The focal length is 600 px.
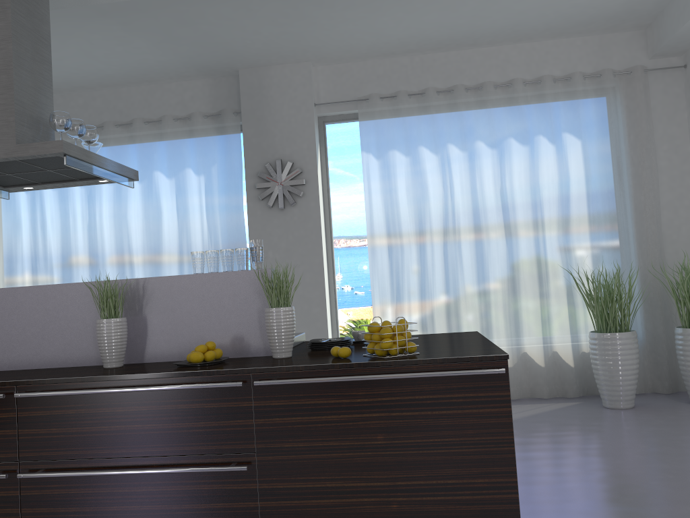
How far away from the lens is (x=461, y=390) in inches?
97.6

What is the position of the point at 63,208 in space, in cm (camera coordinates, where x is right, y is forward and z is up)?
(-300, 638, 54)

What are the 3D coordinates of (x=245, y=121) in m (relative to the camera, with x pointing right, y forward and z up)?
(-1.02, 6.11, 1.40)

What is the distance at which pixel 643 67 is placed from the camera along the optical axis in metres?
5.73

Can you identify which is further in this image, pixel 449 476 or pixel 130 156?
pixel 130 156

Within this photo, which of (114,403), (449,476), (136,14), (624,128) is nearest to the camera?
(449,476)

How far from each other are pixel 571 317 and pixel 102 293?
4.35 meters

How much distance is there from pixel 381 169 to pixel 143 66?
8.40ft

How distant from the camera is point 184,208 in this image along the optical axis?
6.25m

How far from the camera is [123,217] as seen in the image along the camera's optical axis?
632 cm

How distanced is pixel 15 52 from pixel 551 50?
475 centimetres

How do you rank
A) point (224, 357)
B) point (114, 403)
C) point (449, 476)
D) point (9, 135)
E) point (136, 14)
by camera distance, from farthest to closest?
point (136, 14) > point (9, 135) > point (224, 357) > point (114, 403) > point (449, 476)

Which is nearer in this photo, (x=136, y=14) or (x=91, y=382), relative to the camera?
(x=91, y=382)

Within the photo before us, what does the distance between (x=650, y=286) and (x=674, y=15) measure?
7.95 feet

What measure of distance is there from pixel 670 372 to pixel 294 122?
434cm

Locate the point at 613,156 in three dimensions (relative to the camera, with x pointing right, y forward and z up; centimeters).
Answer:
(257, 572, 98)

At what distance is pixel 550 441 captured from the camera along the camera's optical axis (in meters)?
4.23

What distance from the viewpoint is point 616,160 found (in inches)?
225

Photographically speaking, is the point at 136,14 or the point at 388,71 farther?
the point at 388,71

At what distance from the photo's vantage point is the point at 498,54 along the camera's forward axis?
599cm

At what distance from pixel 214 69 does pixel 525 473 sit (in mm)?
4757

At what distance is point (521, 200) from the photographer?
5.83 metres

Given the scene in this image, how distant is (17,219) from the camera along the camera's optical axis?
6482 millimetres
